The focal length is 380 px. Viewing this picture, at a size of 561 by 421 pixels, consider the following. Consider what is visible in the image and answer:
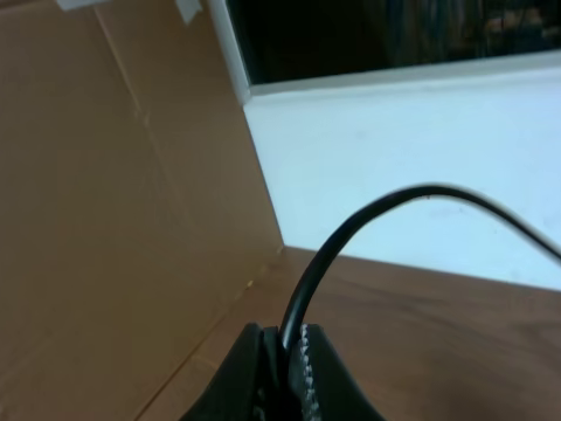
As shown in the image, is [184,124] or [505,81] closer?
[505,81]

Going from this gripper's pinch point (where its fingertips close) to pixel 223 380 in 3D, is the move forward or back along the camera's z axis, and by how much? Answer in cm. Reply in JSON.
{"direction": "back", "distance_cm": 3.0}

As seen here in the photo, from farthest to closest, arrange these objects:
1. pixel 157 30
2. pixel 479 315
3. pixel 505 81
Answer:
1. pixel 479 315
2. pixel 157 30
3. pixel 505 81

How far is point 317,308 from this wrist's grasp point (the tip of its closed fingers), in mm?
666

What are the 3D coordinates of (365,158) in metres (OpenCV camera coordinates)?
(0.154, -0.095, 0.692)

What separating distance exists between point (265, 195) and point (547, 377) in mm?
591

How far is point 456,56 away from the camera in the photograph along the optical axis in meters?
0.59

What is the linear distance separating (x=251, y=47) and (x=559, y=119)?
0.55 meters

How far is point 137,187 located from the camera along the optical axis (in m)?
0.58

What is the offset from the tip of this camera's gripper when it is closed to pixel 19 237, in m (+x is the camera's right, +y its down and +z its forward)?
(-0.316, -0.001, 0.364)

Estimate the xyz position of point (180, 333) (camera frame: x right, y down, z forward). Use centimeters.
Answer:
(-18.1, 22.4, 68.9)

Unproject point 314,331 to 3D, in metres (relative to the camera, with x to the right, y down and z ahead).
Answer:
(0.008, 0.028, 0.087)

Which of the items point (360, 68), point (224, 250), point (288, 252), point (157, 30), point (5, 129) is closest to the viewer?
point (5, 129)

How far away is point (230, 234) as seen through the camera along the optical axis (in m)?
0.78

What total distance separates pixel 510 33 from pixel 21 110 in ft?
2.15

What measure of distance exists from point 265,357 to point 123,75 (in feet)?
1.84

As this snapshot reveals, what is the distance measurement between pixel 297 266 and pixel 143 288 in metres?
0.36

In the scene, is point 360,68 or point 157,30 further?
point 360,68

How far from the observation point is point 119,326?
58.4 centimetres

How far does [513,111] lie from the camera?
1.726 feet

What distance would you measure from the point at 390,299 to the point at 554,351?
0.26 metres

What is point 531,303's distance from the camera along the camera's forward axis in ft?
2.04

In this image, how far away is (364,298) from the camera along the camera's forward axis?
2.389 ft

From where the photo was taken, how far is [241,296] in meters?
0.82

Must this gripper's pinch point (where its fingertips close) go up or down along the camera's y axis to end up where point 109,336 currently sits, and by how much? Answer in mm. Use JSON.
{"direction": "down", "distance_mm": 155}

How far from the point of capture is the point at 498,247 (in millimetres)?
646

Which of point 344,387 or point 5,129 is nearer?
point 344,387
